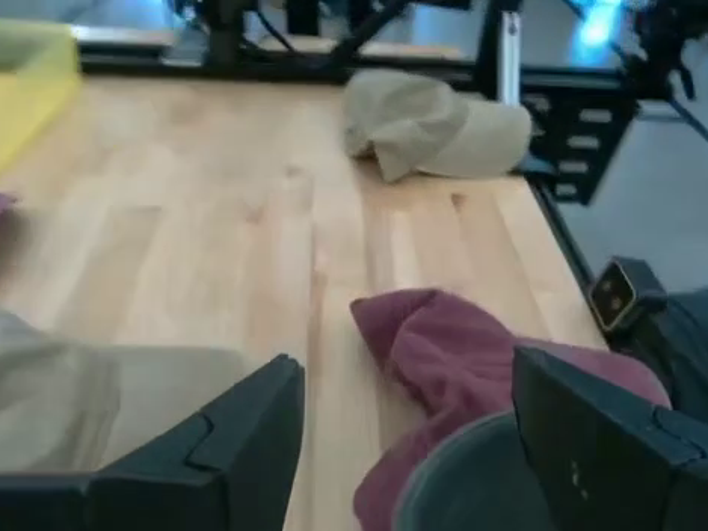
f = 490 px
Projected onto the approach axis, the distance from the fingertips to the maroon cap near 453,347 comes to 15.7 cm.
To bring the tool in line with the maroon cap near 453,347, nudge it right.
